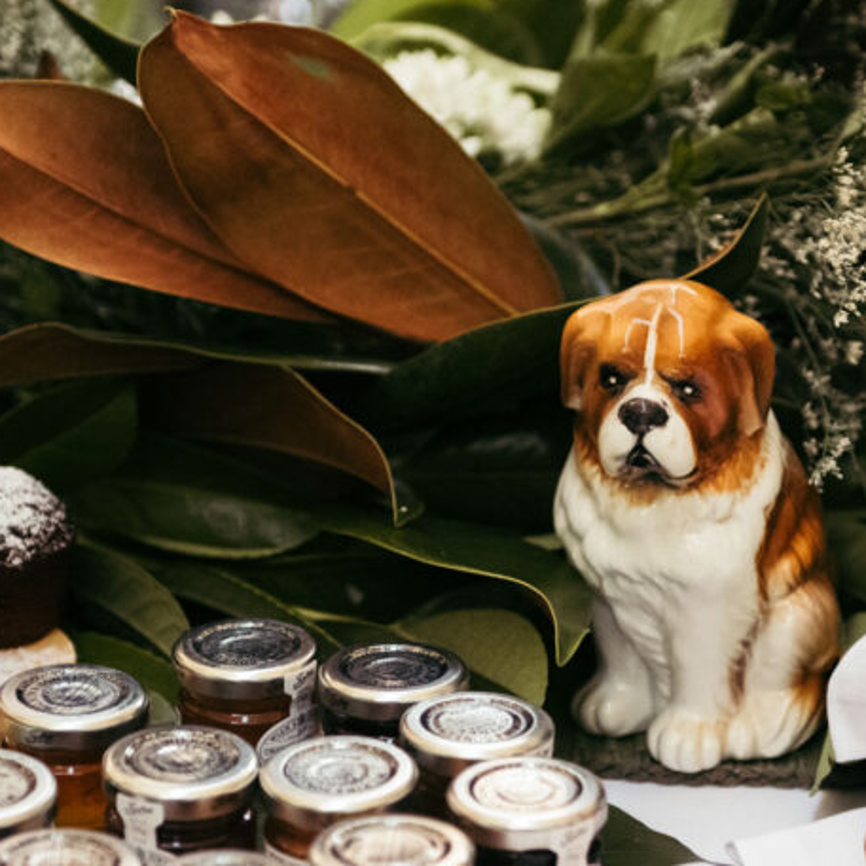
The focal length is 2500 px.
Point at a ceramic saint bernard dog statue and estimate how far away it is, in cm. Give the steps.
Position in the image: (692, 529)
Endpoints: (649, 281), (732, 755)
Size in the image = √((732 − 649)² + (755 − 281)²) = 481 px
True size ≈ 15.3 cm
Distance from the camera = focal length × true size / size in the image = 2500 × 15.3 / 481 = 79.5 cm
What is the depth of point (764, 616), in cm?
80.8
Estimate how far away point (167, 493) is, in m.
0.90
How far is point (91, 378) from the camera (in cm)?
88.6
